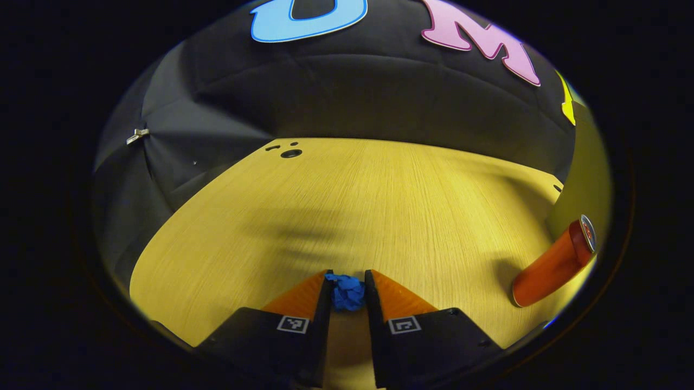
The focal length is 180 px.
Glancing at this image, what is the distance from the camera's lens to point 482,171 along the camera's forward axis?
12.54 inches

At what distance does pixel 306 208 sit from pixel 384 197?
11.0 centimetres

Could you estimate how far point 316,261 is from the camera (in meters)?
0.16

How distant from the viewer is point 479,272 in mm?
133

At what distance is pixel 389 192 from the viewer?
0.26m

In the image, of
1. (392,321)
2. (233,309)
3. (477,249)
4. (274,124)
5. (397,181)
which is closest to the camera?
(392,321)

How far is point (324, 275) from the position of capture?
13.1 centimetres

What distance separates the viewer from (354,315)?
11.1 centimetres

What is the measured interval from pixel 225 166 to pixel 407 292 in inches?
24.95

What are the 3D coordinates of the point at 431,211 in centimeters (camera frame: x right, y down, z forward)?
(11.7, 1.9, 22.0)

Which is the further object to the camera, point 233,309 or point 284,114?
point 284,114

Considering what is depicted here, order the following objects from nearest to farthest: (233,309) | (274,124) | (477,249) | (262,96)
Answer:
(233,309), (477,249), (262,96), (274,124)

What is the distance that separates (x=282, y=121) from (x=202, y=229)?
0.39m

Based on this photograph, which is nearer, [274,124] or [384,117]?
[384,117]

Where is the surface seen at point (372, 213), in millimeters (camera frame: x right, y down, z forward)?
(32, 20, 219)

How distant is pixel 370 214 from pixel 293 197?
0.12 meters

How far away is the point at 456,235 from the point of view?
0.18m

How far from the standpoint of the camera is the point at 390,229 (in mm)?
196

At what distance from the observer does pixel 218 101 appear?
331 millimetres

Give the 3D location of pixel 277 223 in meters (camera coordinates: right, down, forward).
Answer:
(-0.088, 0.034, 0.203)

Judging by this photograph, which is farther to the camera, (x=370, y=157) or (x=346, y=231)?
(x=370, y=157)

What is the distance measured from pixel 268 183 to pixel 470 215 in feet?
1.09

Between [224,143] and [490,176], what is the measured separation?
0.76 m
